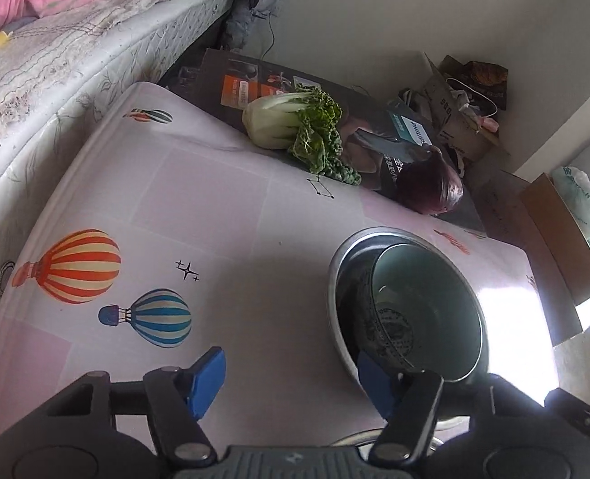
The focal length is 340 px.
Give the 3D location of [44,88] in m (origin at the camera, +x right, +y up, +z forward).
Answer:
(-0.253, 0.164, 0.248)

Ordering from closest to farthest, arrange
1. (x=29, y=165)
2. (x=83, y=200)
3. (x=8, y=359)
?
(x=8, y=359)
(x=83, y=200)
(x=29, y=165)

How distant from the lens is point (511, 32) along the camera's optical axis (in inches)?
45.89

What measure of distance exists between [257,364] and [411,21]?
65.07 inches

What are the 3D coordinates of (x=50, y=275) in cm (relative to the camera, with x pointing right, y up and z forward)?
(-17.2, -2.1, 19.1)

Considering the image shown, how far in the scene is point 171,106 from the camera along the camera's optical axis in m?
0.36

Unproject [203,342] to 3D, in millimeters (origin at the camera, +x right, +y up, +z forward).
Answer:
(-60, -67, 209)

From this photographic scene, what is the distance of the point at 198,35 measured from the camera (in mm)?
867

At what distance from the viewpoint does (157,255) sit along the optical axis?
23.3cm

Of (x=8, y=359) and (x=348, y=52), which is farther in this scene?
(x=348, y=52)

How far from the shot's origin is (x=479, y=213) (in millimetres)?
973

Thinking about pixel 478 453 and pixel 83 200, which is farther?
pixel 83 200

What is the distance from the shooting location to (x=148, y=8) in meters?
0.41

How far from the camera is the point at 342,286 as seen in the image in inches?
8.78

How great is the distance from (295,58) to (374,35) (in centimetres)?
40.2

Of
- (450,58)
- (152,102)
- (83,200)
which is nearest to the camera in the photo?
(83,200)

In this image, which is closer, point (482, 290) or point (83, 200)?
point (83, 200)

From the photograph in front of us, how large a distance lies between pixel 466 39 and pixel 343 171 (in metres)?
1.49

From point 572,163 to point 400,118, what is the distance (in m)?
1.09

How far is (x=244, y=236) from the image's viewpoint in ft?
0.90

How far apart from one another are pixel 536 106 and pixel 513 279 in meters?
1.21

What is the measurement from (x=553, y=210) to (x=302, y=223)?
2.796 feet

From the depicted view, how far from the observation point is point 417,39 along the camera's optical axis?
1346 millimetres
